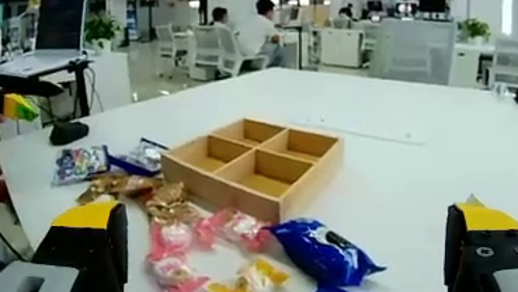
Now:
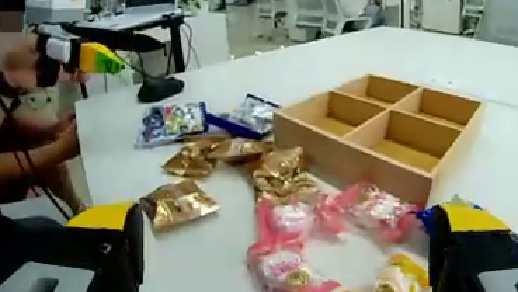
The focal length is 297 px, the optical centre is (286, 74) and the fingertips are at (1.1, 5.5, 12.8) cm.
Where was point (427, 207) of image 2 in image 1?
[281, 223]
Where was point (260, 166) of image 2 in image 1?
[152, 197]
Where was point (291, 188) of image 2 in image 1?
[175, 214]
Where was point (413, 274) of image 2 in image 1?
[264, 270]
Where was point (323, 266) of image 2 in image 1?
[198, 266]
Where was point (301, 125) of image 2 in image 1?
[181, 165]
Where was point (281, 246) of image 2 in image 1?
[168, 254]
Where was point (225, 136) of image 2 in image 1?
[123, 175]
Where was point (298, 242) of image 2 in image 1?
[180, 251]
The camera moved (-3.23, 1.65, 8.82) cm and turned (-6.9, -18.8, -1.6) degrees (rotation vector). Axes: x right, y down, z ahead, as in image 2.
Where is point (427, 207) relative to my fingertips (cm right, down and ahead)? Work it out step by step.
Same point in image 1: (281, 223)
Lens distortion: too large to triangulate
Depth by eye ≈ 22.4 cm
Right of the camera ≈ 12.5 cm
Down from the camera ≈ 11.8 cm
From the fingertips = (right, down, depth) - fingertips = (12.5, 11.8, 22.4) - (1.1, 5.5, 12.8) = (11.4, 6.3, 9.6) cm
If I closed now, would that point be between the fingertips? no
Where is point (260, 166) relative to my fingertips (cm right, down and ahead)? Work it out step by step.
Same point in image 1: (152, 197)
Lens distortion: too large to triangulate
Depth by eye ≈ 29.8 cm
Right of the camera ≈ -2.8 cm
Down from the camera ≈ 9.6 cm
From the fingertips = (right, down, depth) - fingertips = (-2.8, 9.6, 29.8) - (1.1, 5.5, 12.8) = (-3.9, 4.1, 17.0) cm
If I closed now, would that point be between the fingertips? no
